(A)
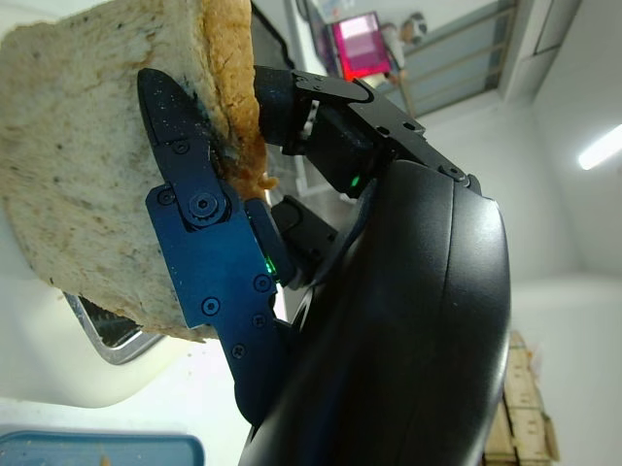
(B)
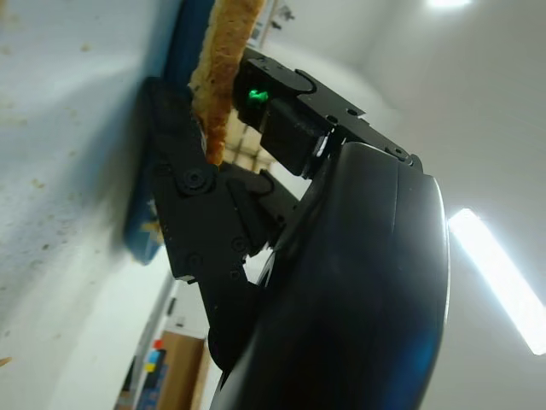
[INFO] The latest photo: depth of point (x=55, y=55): 1.8 inches.
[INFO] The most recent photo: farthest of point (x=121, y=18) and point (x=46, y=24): Point (x=121, y=18).
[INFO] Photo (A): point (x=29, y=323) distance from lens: 5.2 inches.
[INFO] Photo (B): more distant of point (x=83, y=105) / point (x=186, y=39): Point (x=186, y=39).
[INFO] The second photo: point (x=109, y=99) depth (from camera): 2.8 inches.
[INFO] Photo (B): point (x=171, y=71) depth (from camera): 4.2 inches.
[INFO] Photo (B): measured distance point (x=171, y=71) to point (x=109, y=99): 1.7 inches.
